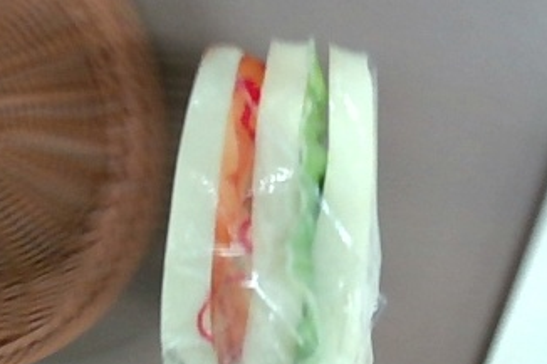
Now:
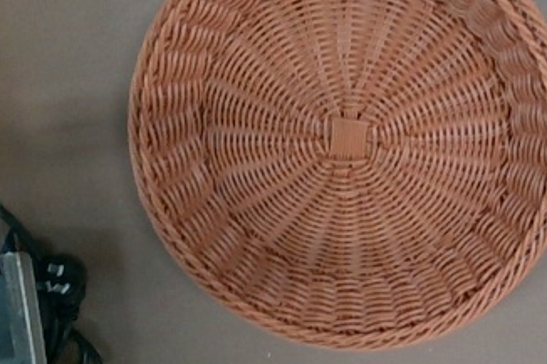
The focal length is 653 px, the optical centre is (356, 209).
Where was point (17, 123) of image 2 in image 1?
out of view
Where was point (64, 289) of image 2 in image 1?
out of view
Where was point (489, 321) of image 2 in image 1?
out of view
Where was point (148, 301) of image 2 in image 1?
out of view
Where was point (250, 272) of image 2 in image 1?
out of view
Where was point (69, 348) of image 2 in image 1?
out of view
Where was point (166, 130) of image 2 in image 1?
out of view
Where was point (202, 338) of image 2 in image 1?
out of view
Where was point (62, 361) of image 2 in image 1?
out of view
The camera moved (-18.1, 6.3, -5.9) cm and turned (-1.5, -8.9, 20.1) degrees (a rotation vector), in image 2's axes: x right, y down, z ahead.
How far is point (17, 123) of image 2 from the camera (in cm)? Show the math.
Same point in image 1: out of view, so can't triangulate
Depth ≈ 50.2 cm
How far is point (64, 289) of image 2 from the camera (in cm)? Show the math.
Same point in image 1: out of view, so can't triangulate
Depth ≈ 51.2 cm
